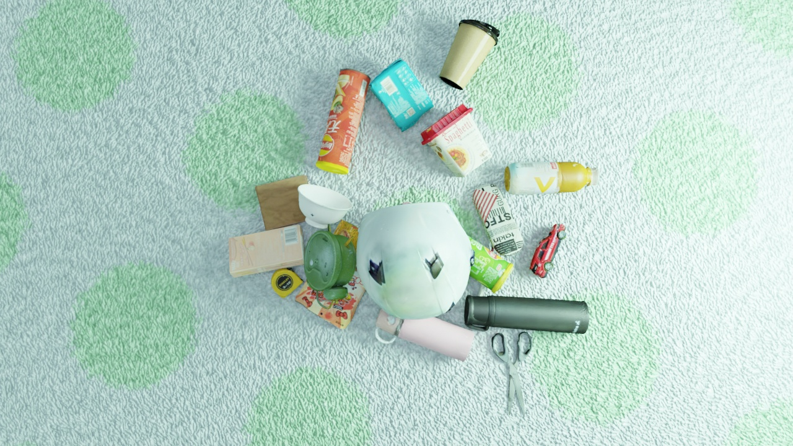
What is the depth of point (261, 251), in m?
1.189
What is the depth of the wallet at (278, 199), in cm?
122.9
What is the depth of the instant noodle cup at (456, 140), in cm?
118.5
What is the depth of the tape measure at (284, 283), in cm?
120.5
